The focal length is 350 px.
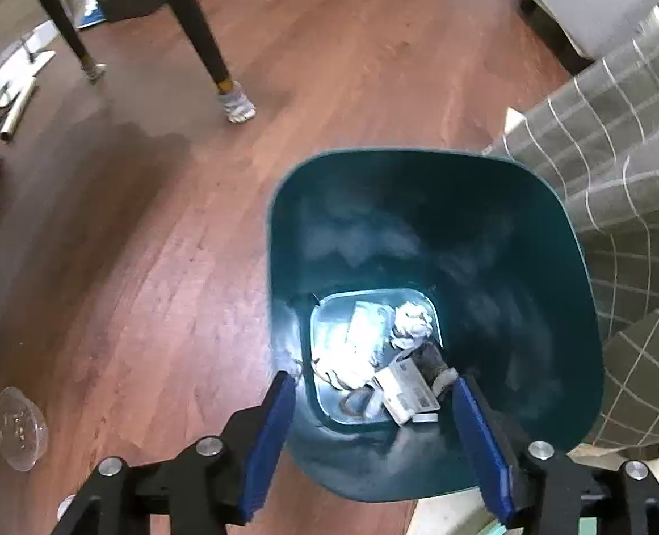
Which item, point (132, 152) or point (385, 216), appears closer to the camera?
point (385, 216)

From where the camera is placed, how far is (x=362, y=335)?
0.442 meters

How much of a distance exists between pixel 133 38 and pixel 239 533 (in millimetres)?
1208

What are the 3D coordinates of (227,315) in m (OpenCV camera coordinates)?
(-0.145, 0.066, 0.477)

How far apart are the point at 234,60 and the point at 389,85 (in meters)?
0.357

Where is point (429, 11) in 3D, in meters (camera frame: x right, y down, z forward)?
(0.269, -0.777, 0.807)

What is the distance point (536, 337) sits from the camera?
270 mm

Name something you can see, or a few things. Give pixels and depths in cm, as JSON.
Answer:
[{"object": "bin", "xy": [562, 370], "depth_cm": 22.5}]

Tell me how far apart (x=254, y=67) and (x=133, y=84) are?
308mm

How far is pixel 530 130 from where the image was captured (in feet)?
1.029

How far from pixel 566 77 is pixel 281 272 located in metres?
1.050

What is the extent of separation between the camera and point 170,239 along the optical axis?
516mm

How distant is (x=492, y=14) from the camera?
848 millimetres

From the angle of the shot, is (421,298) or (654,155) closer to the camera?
(654,155)

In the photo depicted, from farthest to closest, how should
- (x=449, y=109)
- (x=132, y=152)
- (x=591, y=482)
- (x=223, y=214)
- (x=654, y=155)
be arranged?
(x=449, y=109), (x=132, y=152), (x=223, y=214), (x=654, y=155), (x=591, y=482)

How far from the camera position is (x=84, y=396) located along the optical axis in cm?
42.0

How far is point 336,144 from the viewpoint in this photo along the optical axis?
58.9 cm

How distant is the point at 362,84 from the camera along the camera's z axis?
0.652 m
